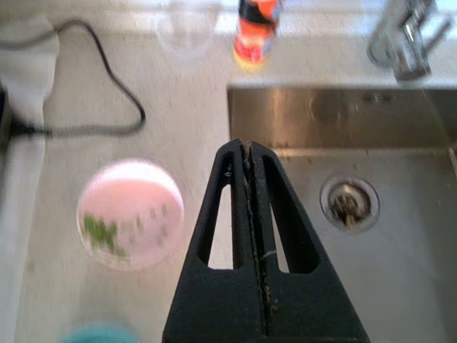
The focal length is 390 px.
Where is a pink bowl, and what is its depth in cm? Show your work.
Position in the image: (131, 214)
Opposite edges: (77, 221), (183, 209)
Apparent size = sqrt((183 - 77)^2 + (221 - 209)^2) = 107 px
True size: about 12.3 cm
Depth = focal length * true size / apparent size = 390 * 12.3 / 107 = 44.8 cm
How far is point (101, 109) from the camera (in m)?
0.535
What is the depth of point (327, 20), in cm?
57.8
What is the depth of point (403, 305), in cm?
66.5
